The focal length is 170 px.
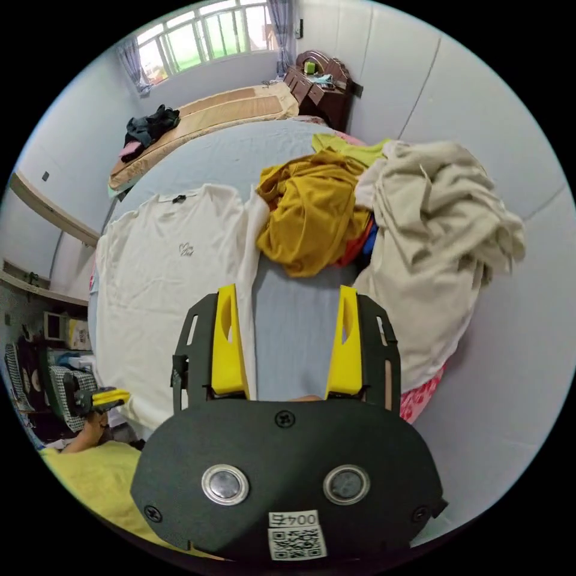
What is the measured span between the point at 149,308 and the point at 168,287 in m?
0.089

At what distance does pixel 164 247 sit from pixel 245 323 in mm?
344

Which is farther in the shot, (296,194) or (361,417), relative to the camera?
(296,194)

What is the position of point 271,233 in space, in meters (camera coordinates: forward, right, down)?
(0.336, -0.039, -0.124)

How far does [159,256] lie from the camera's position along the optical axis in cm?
39.9

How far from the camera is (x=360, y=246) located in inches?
13.33

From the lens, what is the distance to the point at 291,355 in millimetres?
347

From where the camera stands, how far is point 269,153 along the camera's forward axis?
475 millimetres

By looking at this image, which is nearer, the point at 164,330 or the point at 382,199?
the point at 382,199

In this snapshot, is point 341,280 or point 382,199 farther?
point 341,280

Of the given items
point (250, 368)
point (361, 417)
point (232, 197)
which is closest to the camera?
point (361, 417)

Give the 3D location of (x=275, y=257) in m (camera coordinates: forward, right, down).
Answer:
(0.343, -0.031, -0.074)

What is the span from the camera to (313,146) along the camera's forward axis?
1.522 feet

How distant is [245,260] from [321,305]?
20.8 cm

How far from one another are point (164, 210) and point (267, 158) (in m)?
0.397

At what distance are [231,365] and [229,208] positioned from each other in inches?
18.35

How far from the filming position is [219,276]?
1.254 feet

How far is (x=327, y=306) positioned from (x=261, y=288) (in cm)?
15.5

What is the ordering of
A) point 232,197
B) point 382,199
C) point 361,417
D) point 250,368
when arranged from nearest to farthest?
1. point 361,417
2. point 382,199
3. point 250,368
4. point 232,197

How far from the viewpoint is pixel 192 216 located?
42.3cm

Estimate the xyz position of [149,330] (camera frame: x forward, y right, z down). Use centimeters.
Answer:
(35.5, -38.5, 10.4)

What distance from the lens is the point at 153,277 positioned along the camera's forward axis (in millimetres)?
386

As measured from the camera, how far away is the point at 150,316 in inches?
14.29
